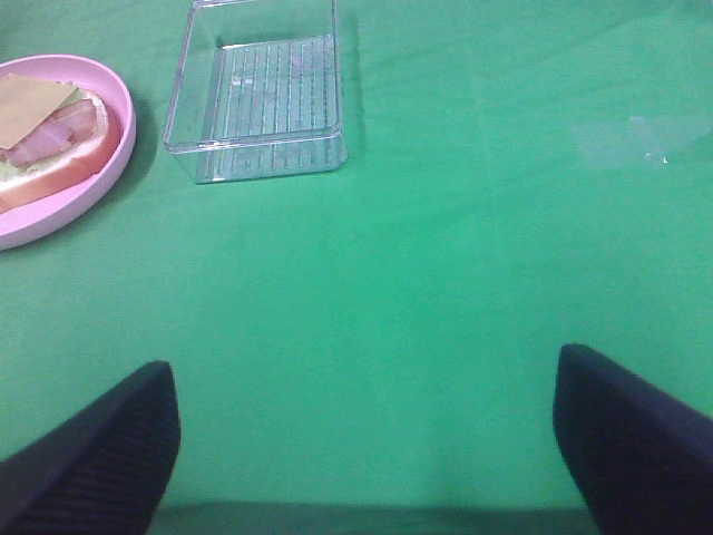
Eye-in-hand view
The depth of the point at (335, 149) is 429 mm.
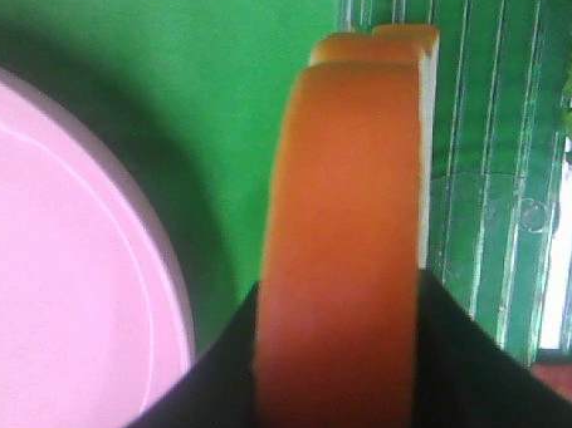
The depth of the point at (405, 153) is 79 mm.
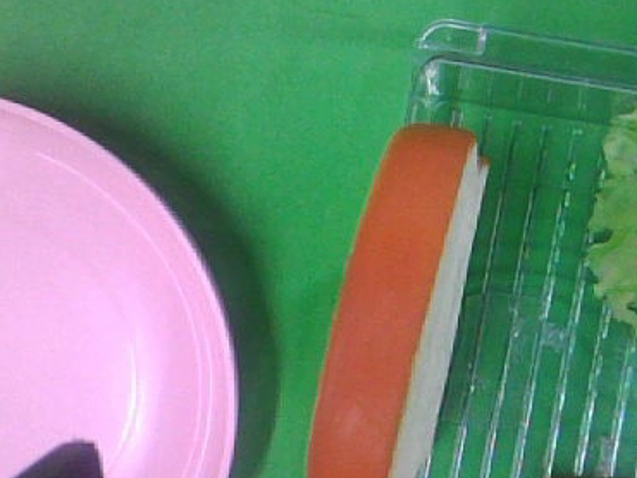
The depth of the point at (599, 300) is 308 mm.
